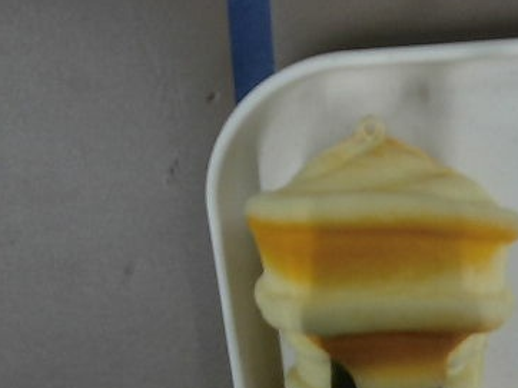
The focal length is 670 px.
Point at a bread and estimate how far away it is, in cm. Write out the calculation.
Location: (381, 242)
Edges: (258, 282), (504, 266)
Size in the image = sqrt((504 - 258)^2 + (282 - 266)^2) = 247 px
Physical size ≈ 5.0 cm
Depth = focal length * physical size / size in the image = 670 * 5.0 / 247 = 13.6 cm
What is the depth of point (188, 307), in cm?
17.9
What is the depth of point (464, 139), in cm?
16.0
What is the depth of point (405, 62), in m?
0.15
